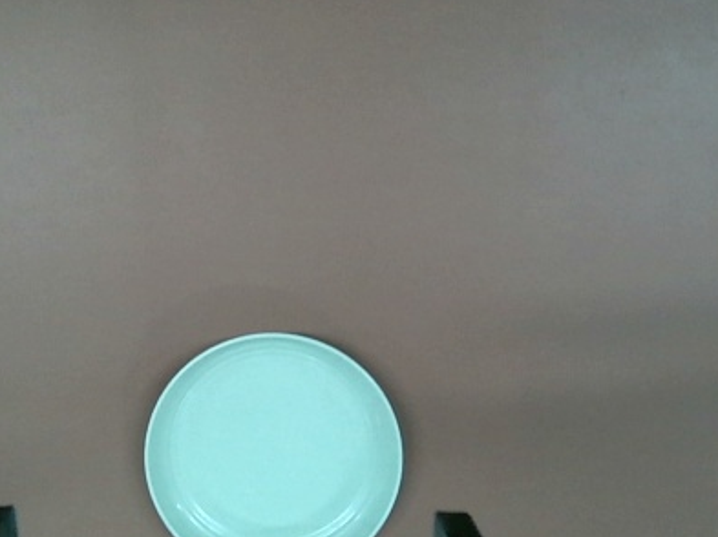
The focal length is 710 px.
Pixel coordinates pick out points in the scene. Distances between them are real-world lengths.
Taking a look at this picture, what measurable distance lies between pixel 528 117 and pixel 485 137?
0.036 meters

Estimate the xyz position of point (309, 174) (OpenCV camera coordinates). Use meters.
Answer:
(-0.039, -0.072, 0.545)

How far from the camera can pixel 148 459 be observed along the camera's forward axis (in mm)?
529

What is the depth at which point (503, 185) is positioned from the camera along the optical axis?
0.560 m

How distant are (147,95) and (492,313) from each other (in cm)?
31.6

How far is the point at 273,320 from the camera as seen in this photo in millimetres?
553

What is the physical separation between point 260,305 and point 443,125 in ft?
0.649

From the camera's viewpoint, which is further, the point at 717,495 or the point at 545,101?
the point at 717,495

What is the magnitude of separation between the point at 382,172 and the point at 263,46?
0.433 ft

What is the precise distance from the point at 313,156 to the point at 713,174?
1.010 feet

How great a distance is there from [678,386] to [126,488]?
44.8 centimetres

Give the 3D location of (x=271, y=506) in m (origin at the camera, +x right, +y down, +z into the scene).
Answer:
(-0.071, 0.191, 0.561)

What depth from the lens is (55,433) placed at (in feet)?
1.791

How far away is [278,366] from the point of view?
55.0cm

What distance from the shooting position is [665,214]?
573 millimetres

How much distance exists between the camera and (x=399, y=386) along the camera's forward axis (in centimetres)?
56.6

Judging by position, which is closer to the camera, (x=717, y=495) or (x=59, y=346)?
(x=59, y=346)

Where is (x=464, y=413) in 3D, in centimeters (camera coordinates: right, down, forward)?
(8.3, 11.5, 57.3)

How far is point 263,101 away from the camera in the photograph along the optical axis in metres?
0.537

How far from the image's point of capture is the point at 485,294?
0.566m
